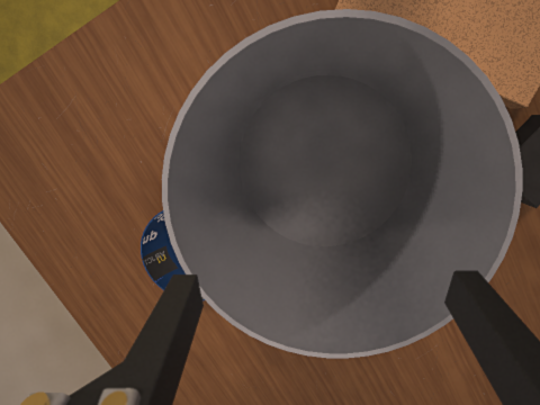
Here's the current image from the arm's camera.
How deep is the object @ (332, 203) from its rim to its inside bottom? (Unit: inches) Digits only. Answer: 6
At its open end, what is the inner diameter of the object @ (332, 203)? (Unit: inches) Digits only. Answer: 7
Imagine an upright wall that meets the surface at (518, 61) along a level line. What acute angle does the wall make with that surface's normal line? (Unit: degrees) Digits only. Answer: 0
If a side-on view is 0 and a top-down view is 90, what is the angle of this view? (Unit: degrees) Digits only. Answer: 74
